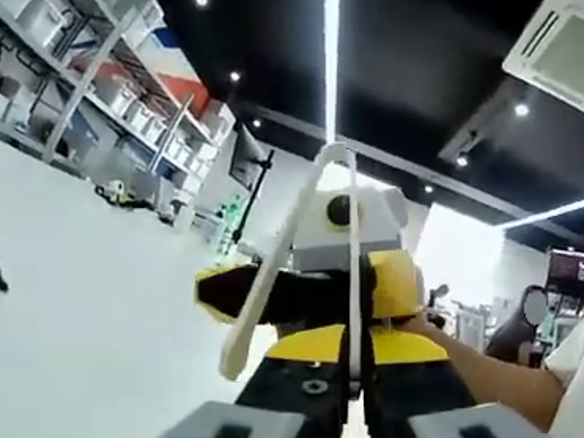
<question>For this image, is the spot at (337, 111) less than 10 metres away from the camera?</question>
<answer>yep</answer>
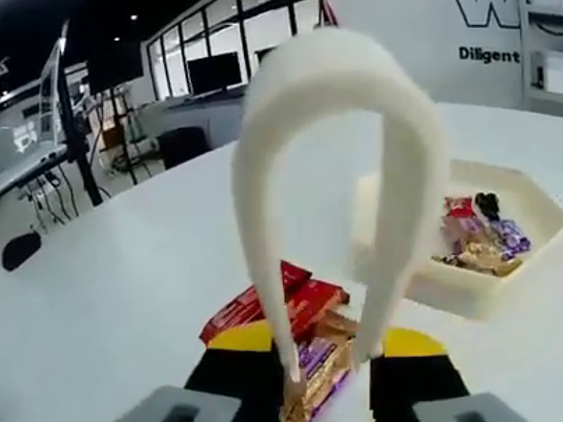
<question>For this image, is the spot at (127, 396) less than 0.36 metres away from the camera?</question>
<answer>yep</answer>
